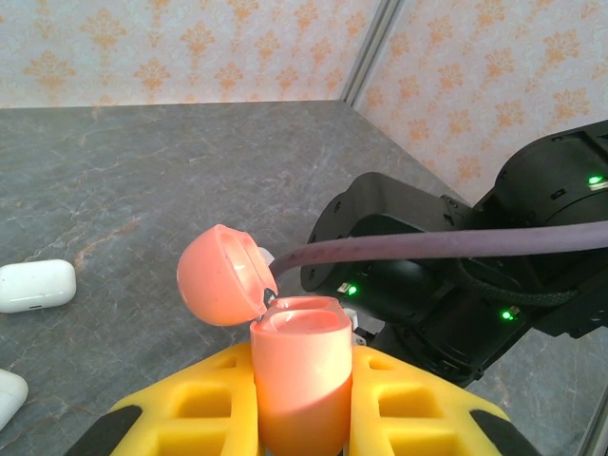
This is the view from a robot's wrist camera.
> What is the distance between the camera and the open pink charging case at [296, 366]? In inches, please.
2.7
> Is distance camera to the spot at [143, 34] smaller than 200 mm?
No
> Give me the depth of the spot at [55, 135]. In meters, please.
0.473
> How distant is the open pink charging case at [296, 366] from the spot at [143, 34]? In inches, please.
24.3
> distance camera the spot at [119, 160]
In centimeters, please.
48.1
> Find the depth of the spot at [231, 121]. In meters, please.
0.648
